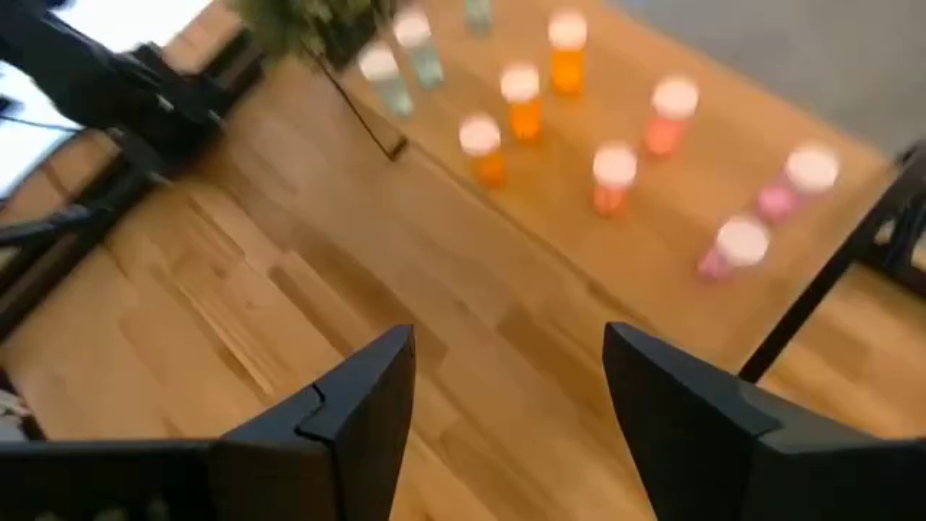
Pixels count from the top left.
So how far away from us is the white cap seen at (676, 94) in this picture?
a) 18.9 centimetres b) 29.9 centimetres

b) 29.9 centimetres

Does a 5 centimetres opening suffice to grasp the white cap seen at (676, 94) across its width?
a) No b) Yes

b) Yes

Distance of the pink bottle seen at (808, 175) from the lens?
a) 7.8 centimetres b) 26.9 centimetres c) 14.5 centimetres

b) 26.9 centimetres

